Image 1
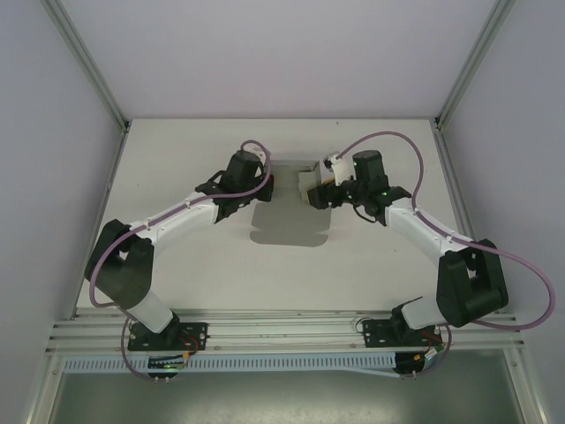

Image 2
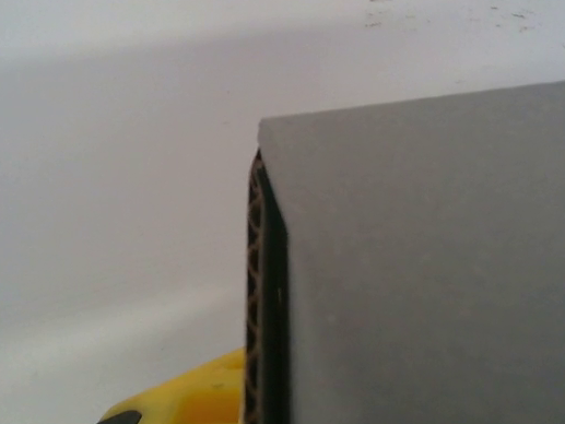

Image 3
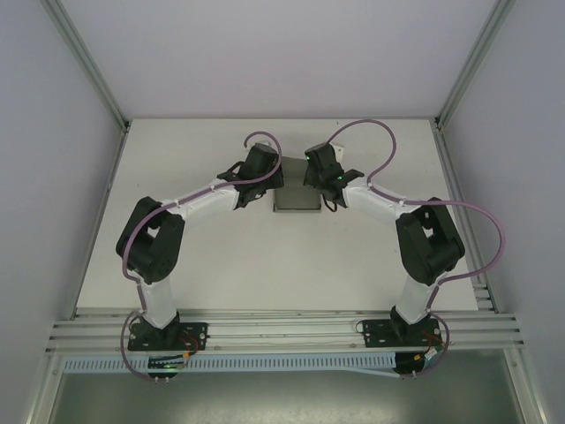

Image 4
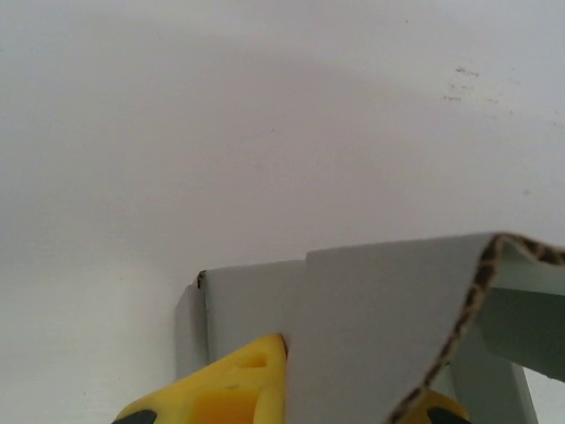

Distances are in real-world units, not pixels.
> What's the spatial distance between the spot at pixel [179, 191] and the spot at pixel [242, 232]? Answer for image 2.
45 millimetres
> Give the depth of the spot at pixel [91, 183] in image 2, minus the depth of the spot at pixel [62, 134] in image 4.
45 millimetres
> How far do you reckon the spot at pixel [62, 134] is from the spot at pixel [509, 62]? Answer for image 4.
326 millimetres
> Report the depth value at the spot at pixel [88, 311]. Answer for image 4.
183 millimetres
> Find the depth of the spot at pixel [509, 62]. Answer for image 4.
338 millimetres
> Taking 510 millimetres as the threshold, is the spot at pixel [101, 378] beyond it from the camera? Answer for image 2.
No
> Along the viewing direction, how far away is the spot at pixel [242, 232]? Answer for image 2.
257 millimetres
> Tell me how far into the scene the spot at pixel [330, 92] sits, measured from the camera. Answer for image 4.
265 millimetres
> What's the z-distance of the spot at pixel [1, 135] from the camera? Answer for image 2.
242 millimetres
